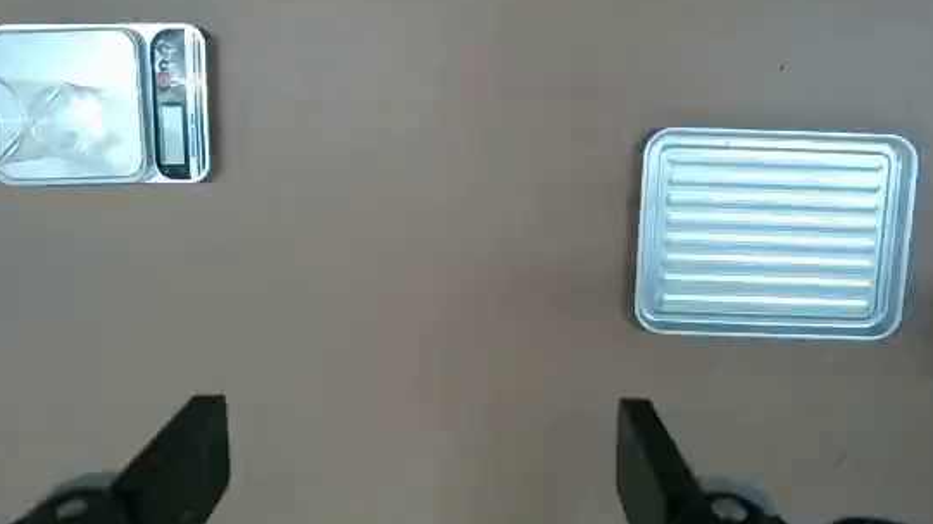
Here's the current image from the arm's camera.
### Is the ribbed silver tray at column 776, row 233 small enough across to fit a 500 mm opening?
Yes.

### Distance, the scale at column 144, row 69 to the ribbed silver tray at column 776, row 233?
Close to 61.9 cm.

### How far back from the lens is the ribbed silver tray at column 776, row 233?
It's about 64.0 cm away.

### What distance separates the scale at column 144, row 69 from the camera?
Its depth is about 62.0 cm.

